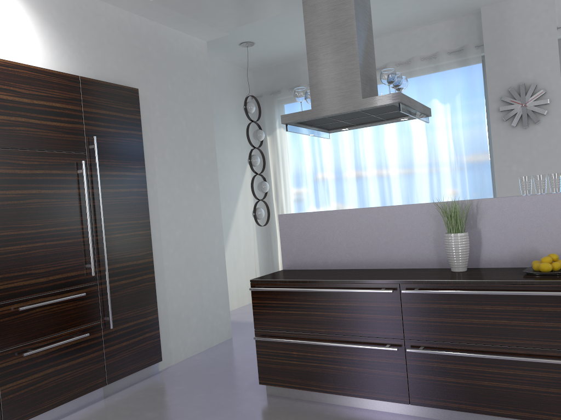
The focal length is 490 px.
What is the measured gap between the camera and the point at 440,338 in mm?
2840

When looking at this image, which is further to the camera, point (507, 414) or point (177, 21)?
point (177, 21)

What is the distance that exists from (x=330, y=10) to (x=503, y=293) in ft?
7.79

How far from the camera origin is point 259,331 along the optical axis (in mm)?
3487

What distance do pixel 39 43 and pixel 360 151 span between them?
4.26 metres

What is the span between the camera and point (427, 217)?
331 cm

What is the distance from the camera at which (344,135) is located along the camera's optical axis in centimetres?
675

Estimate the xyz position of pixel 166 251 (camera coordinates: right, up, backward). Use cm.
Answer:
(-105, -38, -449)

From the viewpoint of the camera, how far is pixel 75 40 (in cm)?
380

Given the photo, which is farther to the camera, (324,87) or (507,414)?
(324,87)

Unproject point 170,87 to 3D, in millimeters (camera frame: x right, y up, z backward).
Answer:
(-1060, 1187, -4690)

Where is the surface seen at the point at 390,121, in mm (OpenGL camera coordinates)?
(977, 783, -4301)

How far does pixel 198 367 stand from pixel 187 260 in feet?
3.32

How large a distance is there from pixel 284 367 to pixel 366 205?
3649 millimetres

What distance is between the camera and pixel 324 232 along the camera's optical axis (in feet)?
12.2

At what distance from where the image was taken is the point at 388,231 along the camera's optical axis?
11.3 ft

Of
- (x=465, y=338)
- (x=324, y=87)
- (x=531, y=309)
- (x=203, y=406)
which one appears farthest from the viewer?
(x=324, y=87)

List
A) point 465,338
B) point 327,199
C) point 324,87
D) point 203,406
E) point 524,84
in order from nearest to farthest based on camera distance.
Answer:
point 465,338, point 203,406, point 324,87, point 524,84, point 327,199

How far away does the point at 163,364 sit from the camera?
4.35 metres

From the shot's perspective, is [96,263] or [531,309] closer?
[531,309]

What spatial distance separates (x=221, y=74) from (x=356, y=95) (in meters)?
3.71

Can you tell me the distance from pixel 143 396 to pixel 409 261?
2249mm

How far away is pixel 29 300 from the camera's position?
3269mm
